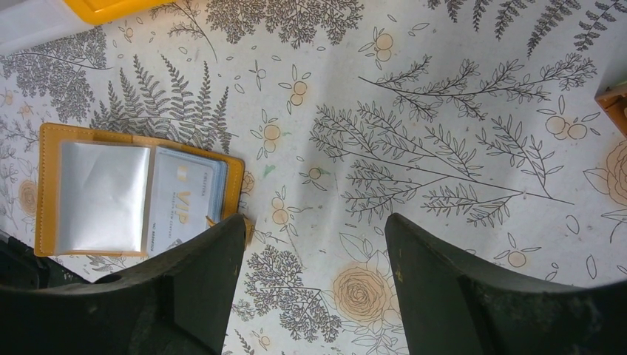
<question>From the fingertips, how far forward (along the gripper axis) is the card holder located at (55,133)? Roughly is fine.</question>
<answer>9 cm.</answer>
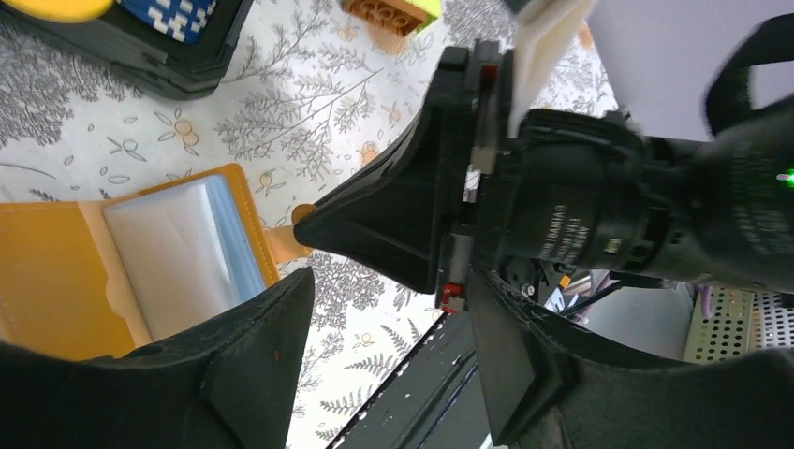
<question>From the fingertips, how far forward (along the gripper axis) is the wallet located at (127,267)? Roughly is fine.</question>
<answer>4 cm.</answer>
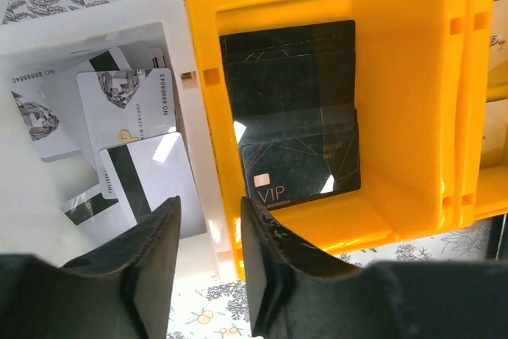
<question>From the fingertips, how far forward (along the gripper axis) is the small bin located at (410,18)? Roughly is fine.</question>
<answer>8 cm.</answer>
